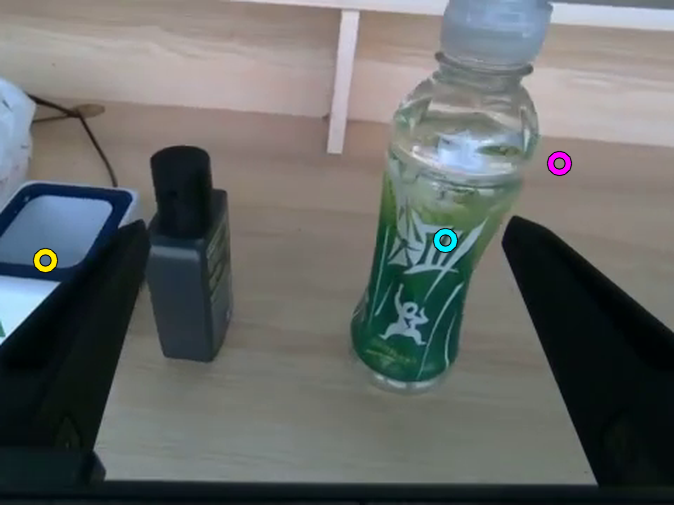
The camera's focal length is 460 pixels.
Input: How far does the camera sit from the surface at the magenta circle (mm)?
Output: 580
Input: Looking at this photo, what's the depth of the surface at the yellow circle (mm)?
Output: 288
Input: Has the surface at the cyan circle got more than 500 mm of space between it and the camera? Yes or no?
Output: No.
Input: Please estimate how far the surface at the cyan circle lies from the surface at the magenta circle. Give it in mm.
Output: 423
